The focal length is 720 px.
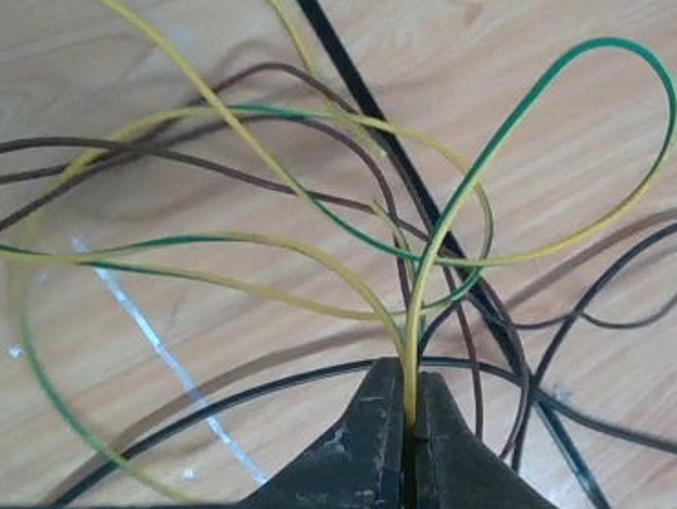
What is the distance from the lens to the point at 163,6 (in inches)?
7.11

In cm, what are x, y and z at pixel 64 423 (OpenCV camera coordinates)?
(-6.8, 4.2, 18.3)

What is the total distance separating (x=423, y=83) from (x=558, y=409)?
0.363ft

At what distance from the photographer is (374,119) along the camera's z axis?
0.644 feet

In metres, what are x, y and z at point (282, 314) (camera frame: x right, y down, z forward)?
(-0.015, 0.016, 0.196)

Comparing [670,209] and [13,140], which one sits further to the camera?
[670,209]

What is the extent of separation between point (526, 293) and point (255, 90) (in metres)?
0.10

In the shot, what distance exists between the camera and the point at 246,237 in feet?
0.63

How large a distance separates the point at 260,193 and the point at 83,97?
47 mm

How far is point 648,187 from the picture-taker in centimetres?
22.2

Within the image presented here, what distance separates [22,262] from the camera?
0.582ft

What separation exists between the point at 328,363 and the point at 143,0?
10.3 cm

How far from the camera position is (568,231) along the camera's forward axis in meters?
0.22

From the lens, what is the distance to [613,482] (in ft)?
0.76

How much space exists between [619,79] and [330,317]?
0.12 m

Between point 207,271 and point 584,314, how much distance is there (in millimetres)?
118

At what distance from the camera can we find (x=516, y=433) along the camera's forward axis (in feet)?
0.72

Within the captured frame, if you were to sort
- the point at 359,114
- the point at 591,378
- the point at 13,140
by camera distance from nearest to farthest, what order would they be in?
1. the point at 13,140
2. the point at 359,114
3. the point at 591,378

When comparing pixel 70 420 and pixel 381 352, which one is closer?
pixel 70 420

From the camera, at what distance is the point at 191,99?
0.605ft

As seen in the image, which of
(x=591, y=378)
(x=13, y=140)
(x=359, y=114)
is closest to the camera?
(x=13, y=140)

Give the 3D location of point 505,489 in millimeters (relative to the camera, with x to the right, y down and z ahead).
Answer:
(19, 27, 81)

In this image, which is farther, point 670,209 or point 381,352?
point 670,209
